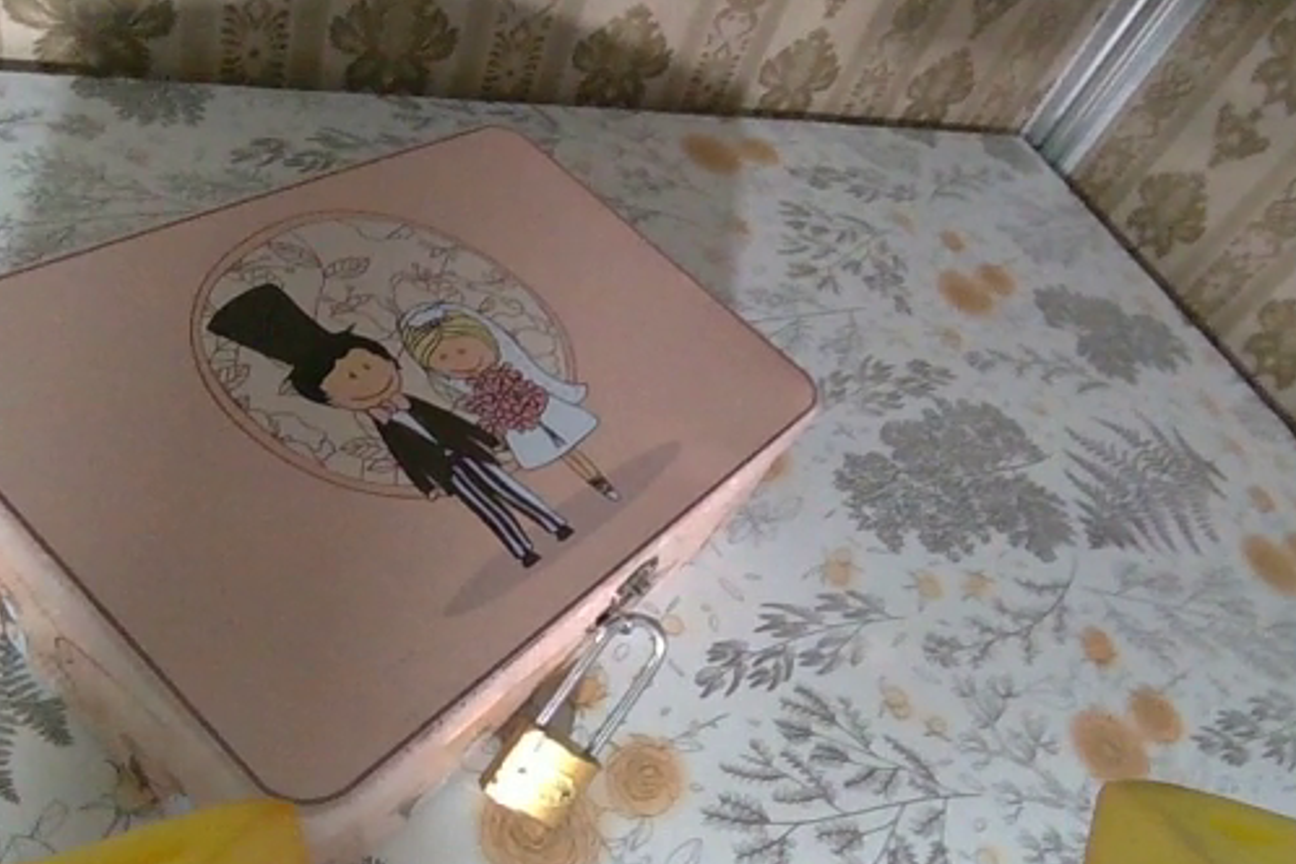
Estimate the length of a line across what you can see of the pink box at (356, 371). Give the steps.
Actual size ~ 24.6 cm
Endpoints: (44, 651), (574, 177)
Size in pixels = sqrt((574 - 44)**2 + (651 - 177)**2) = 711 px
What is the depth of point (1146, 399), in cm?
64.6
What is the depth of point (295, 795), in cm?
22.3
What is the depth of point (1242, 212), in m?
0.76
